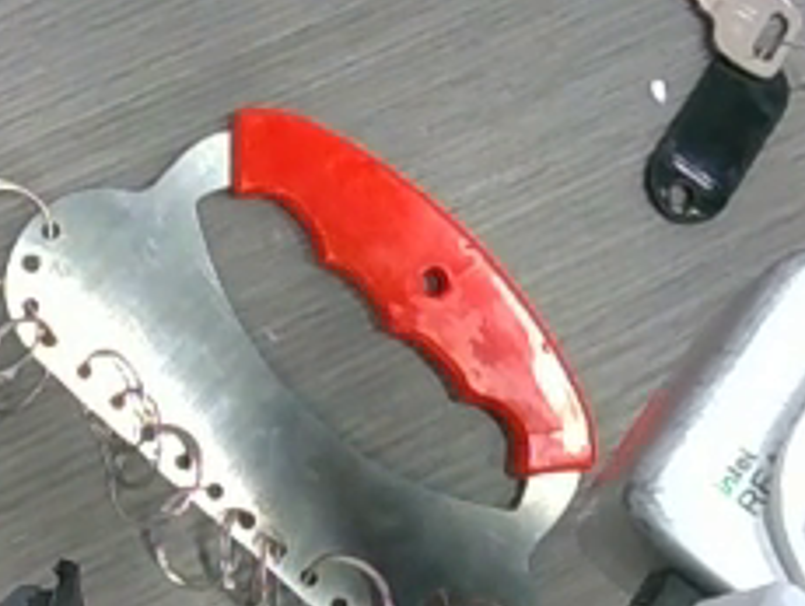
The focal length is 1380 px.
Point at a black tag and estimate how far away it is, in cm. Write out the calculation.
Location: (715, 138)
Opposite edges: (665, 217), (752, 77)
Apparent span = sqrt((752 - 665)^2 + (217 - 77)^2) = 165 px
Actual span: about 4.1 cm
Distance = focal length * actual span / apparent span = 1380 * 4.1 / 165 = 34.3 cm
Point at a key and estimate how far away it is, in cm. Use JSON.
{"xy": [754, 22], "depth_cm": 33.6}
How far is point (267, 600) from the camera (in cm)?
32.0
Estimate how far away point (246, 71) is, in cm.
31.5
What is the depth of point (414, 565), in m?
0.326
